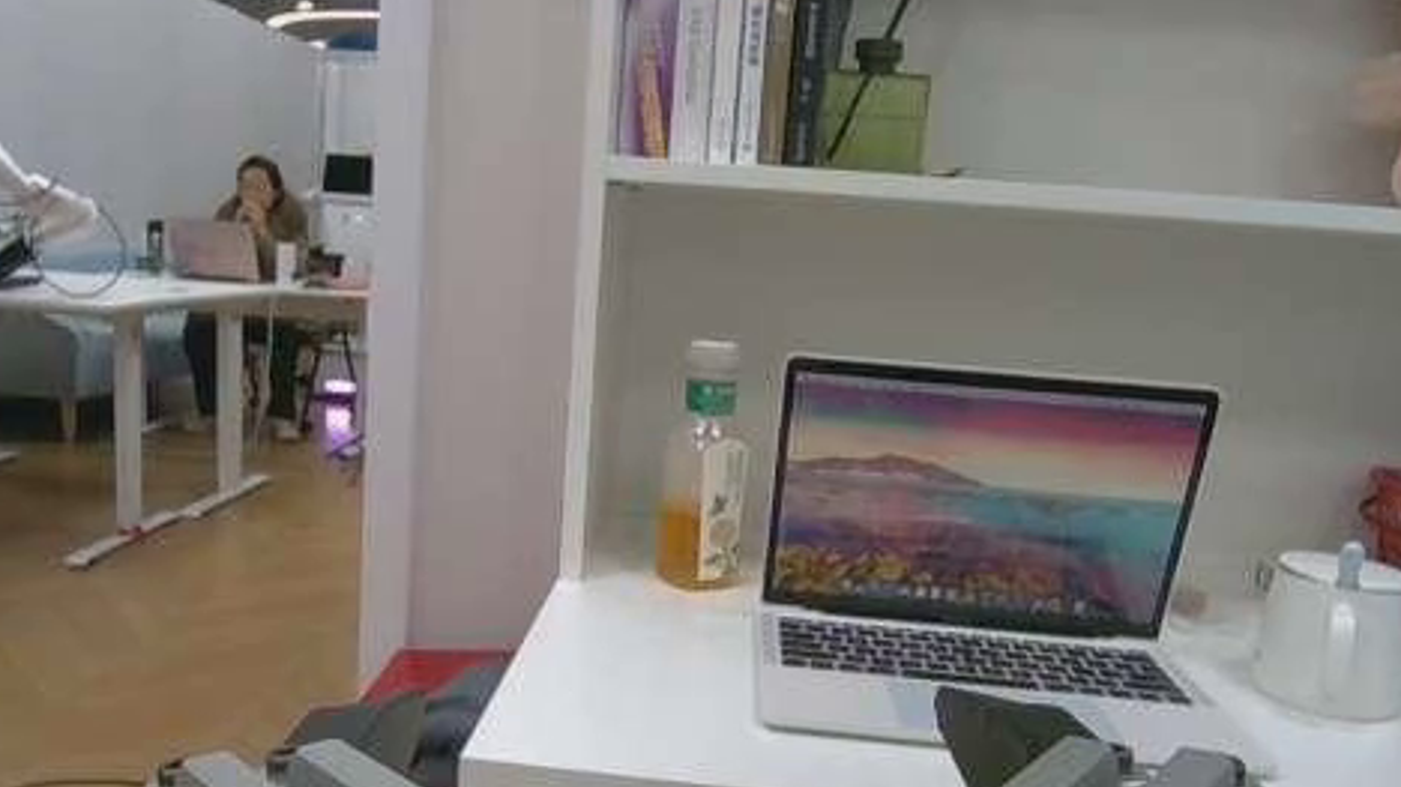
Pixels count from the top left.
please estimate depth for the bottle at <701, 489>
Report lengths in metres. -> 0.954
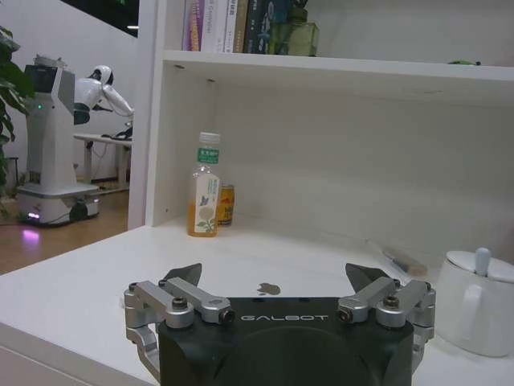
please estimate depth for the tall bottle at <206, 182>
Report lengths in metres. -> 0.604
